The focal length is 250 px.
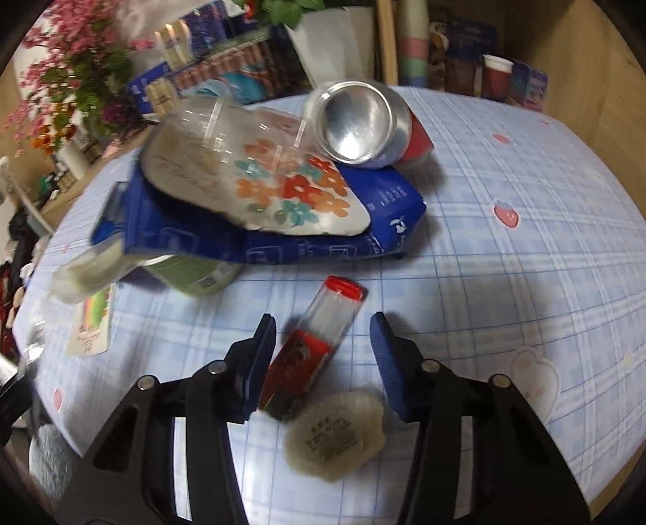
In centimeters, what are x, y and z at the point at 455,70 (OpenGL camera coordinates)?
(27.2, 39.0, -34.7)

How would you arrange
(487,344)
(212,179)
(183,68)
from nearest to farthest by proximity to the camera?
(212,179), (487,344), (183,68)

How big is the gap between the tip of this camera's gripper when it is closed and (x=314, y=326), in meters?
0.006

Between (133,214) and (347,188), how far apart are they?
107 millimetres

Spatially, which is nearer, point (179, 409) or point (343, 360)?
point (179, 409)

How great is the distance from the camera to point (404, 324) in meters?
0.13

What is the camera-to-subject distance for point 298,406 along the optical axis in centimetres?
10.8

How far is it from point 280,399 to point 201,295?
0.291ft

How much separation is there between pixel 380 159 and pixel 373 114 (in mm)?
26

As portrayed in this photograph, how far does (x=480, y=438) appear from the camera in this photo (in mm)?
50

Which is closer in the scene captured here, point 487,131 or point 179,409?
point 179,409

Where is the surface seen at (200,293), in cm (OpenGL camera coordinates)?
(-8.2, -2.3, -15.0)

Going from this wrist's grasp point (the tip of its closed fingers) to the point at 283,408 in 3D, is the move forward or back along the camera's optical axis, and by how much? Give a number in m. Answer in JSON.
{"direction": "back", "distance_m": 0.025}

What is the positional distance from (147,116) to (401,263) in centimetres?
103.8

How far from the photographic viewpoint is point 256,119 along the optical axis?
132 mm

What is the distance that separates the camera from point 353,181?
0.14 m

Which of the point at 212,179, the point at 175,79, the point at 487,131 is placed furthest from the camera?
the point at 175,79

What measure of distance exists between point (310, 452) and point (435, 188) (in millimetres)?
200

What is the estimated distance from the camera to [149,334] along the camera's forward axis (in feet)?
0.47

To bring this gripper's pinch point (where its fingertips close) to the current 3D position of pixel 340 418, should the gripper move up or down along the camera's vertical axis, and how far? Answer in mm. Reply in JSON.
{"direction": "down", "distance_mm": 33}

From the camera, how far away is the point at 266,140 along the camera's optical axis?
0.12 metres

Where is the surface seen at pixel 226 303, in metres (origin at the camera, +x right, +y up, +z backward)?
(-0.063, -0.028, -0.151)

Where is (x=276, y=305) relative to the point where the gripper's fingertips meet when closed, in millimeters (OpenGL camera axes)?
(-29, 9, -15)

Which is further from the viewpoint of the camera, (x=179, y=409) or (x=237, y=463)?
(x=237, y=463)

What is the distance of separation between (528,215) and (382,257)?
0.459 feet

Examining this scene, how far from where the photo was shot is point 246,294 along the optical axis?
0.15 metres

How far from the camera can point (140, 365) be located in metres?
0.13
